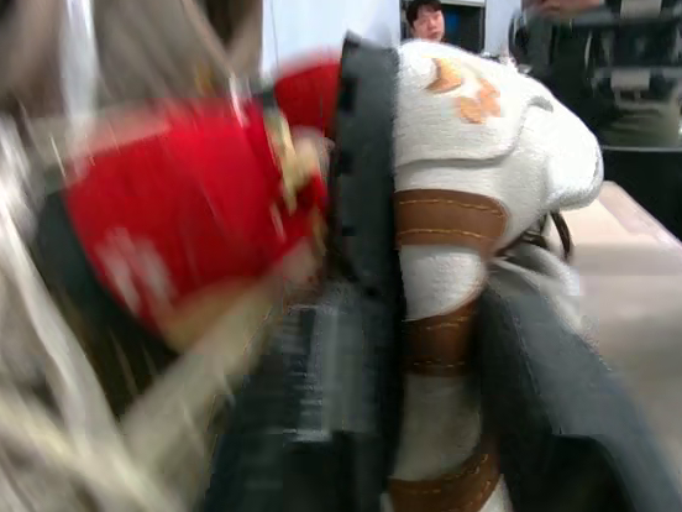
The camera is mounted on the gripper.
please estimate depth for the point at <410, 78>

I'd say 9.3 cm.

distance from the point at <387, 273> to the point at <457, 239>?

Approximately 1.4 cm.

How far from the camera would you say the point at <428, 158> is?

The point at <428, 158> sits about 8.6 cm away.

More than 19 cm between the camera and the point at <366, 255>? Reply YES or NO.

NO

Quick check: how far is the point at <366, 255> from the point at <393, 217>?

It's about 0.9 cm.

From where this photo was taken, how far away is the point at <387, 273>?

Around 8.6 cm.

